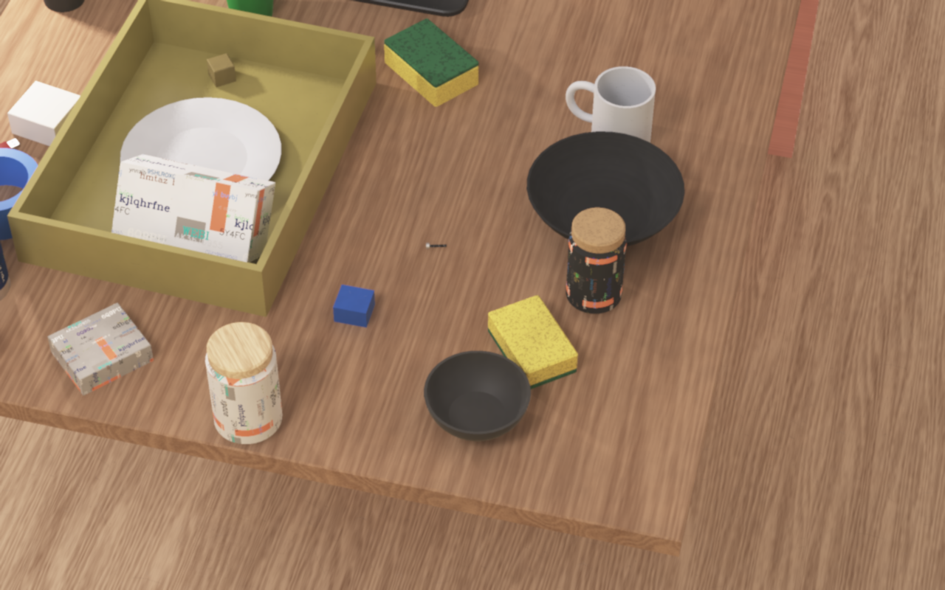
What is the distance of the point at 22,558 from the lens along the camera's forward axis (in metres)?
3.03

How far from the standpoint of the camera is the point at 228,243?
226.9 cm

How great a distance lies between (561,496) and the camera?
2.11 meters

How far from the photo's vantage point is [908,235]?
3.48 meters

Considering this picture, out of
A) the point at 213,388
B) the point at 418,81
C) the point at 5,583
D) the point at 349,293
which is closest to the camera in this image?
the point at 213,388

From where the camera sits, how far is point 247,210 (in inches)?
88.83

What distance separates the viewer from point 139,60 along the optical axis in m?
2.54

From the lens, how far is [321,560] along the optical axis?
9.946ft

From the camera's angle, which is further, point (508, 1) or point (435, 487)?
point (508, 1)

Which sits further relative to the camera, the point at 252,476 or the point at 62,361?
the point at 252,476

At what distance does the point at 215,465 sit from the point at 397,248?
3.013 ft

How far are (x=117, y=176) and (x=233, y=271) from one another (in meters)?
0.27

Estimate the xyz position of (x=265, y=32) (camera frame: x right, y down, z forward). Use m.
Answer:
(-0.254, -0.323, 2.504)

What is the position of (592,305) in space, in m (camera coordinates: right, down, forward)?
(0.133, 0.012, 2.259)

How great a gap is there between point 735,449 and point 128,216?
123.2 cm

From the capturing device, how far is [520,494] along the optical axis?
2112 millimetres

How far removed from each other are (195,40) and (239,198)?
37.3 centimetres

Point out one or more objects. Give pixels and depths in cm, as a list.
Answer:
- bowl [477, 394]: 219.4 cm
- box [100, 349]: 220.3 cm
